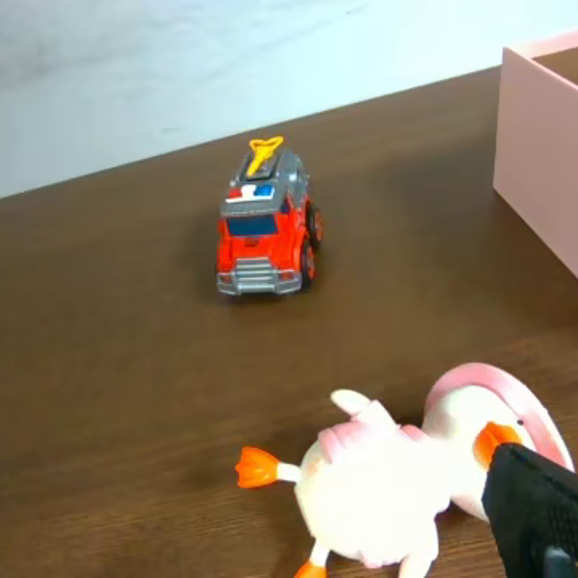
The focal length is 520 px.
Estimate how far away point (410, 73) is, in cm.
56.0
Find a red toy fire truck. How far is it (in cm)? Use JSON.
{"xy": [268, 225], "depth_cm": 32.3}
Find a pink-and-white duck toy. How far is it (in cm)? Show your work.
Position in the image: (379, 476)
Edges: (308, 528), (529, 389)
Size in pixels = √((529 − 308)² + (528 − 389)²) = 261 px
Physical size ≈ 10.3 cm
Distance from the camera = focal length × physical size / size in pixels = 520 × 10.3 / 261 = 20.5 cm
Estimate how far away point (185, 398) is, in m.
0.304
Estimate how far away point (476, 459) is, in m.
0.191
